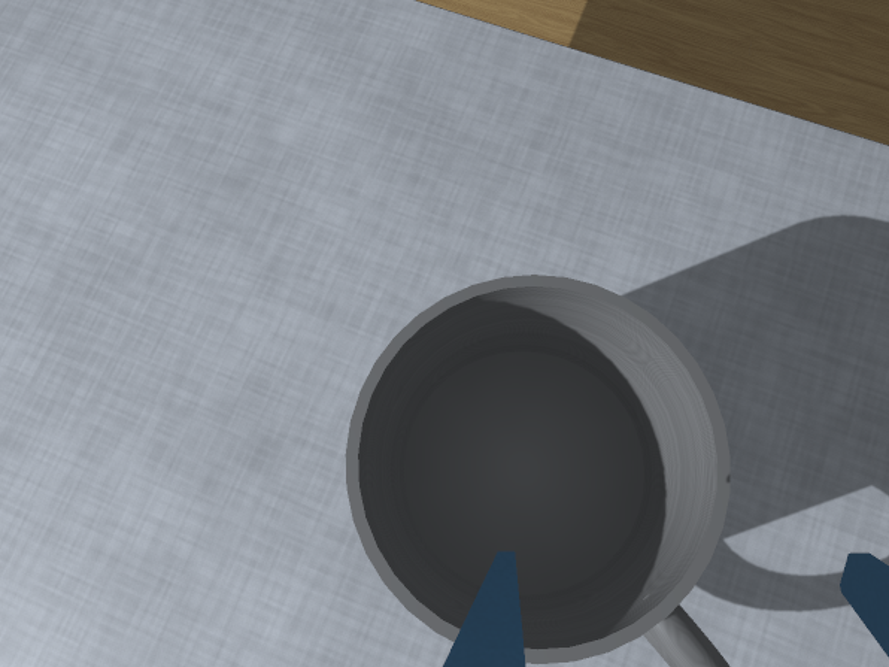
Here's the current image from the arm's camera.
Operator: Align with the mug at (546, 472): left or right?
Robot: Left
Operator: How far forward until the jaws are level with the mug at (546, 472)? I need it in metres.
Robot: Roughly 0.097 metres
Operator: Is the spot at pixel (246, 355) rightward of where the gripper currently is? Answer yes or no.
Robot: No
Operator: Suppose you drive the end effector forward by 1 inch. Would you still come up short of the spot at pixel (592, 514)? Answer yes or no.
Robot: Yes
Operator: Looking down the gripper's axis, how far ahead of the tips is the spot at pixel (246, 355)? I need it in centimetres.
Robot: Roughly 12.8 centimetres
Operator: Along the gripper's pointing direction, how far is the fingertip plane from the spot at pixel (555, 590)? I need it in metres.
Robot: Roughly 0.076 metres
